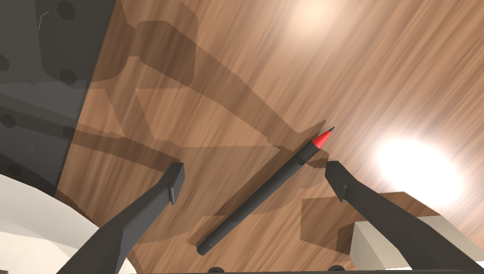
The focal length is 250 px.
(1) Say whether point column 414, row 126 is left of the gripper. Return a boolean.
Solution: False
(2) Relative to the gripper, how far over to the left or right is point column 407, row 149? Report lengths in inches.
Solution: 4.1 in to the right.
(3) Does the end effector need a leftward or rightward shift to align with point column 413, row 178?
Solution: Right.
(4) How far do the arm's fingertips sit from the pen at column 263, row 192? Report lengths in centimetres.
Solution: Roughly 1.7 cm.
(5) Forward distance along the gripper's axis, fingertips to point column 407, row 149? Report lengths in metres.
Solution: Roughly 0.006 m.
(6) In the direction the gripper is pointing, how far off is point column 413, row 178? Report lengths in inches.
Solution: Roughly 0.3 in.
